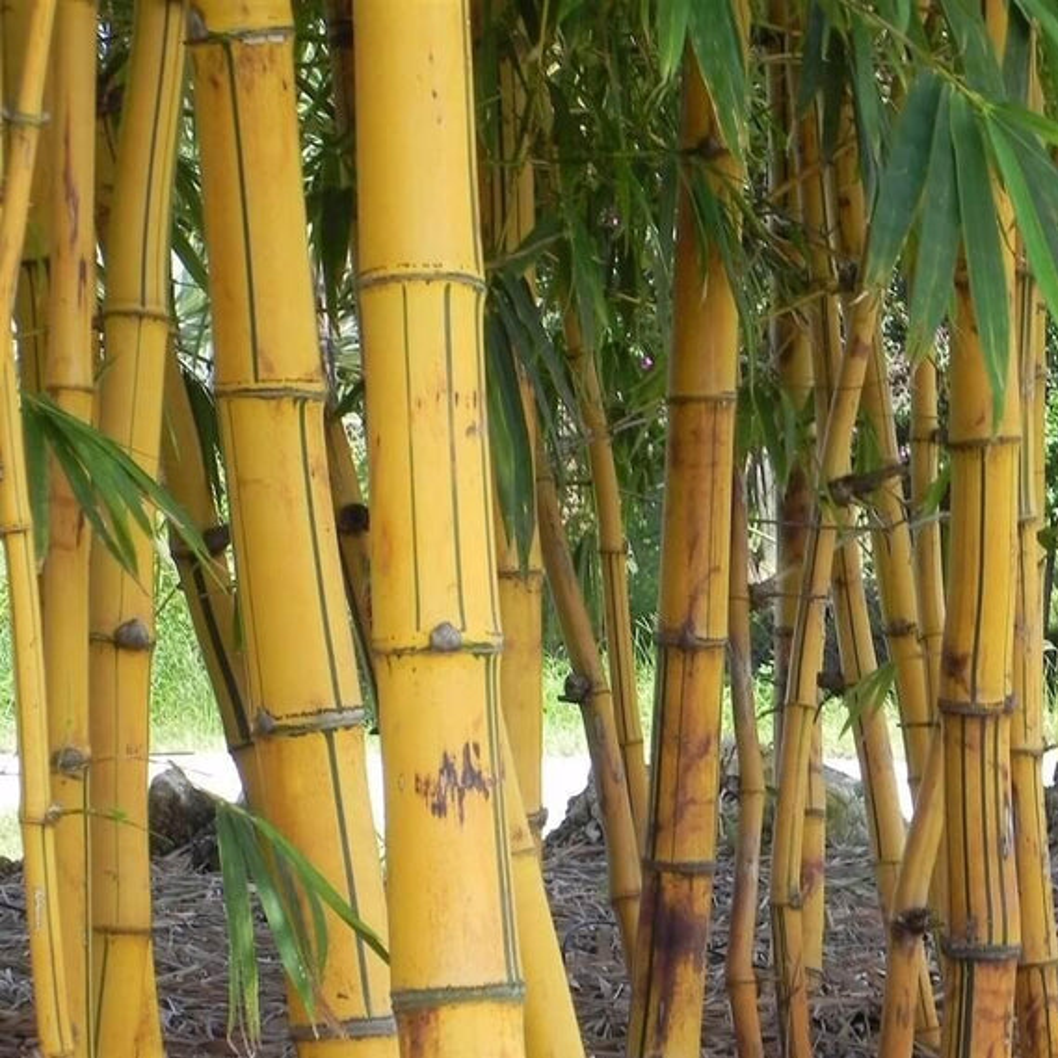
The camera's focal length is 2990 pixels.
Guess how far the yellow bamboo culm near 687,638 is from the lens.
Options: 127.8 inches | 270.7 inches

127.8 inches

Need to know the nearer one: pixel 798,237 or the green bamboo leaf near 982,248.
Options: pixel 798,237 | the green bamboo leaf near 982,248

the green bamboo leaf near 982,248

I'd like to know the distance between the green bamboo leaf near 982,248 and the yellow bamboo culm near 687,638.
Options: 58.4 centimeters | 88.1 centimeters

88.1 centimeters

